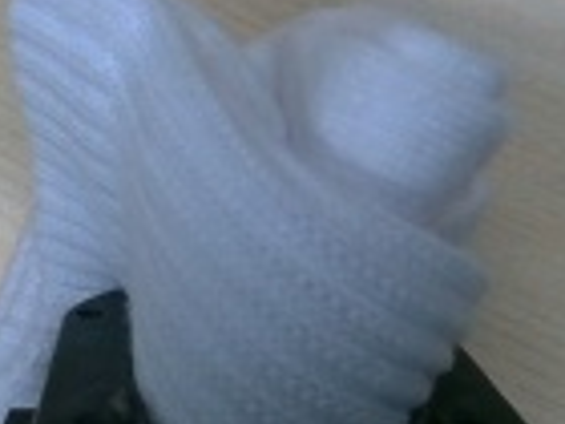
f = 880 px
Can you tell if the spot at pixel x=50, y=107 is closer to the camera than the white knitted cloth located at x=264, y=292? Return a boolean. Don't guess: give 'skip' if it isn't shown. False
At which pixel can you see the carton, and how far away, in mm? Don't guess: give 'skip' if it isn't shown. skip
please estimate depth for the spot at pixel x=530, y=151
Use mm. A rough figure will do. 132
